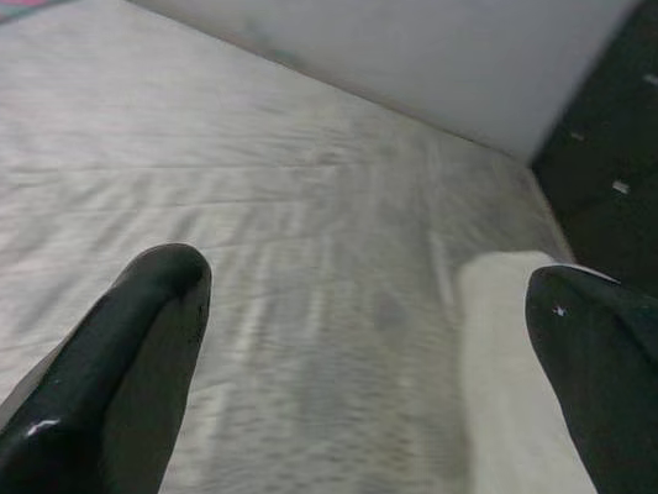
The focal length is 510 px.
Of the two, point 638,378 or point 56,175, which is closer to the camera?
point 638,378

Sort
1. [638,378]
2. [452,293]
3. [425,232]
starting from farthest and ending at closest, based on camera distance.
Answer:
[425,232]
[452,293]
[638,378]

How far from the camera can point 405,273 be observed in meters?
0.788

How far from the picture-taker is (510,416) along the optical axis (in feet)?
1.626

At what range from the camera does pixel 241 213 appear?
75.3 centimetres

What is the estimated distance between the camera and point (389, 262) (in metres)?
0.796

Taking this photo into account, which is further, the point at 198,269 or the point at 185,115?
the point at 185,115

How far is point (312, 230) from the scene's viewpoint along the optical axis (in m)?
0.785

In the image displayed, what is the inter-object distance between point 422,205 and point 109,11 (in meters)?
0.867

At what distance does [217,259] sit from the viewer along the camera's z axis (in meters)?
0.657

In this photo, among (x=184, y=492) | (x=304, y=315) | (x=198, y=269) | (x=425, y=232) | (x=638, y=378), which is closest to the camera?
(x=638, y=378)

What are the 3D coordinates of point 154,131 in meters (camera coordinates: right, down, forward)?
(-0.291, -0.194, 0.850)

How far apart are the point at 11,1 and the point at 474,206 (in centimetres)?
104.0

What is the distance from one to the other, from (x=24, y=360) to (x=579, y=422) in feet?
1.660

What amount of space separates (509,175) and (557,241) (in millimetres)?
253

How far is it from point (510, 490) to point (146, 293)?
0.452 meters

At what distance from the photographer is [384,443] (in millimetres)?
537

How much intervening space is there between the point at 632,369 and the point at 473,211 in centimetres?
100.0

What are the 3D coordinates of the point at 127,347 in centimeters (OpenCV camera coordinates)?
(-2.7, 1.4, 6.9)

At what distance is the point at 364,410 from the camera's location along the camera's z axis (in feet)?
1.837

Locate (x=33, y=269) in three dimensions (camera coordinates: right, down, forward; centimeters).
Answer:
(-31.7, 2.5, 54.6)

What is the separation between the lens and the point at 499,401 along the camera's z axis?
1.707 feet

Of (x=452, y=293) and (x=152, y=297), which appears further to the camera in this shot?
(x=452, y=293)
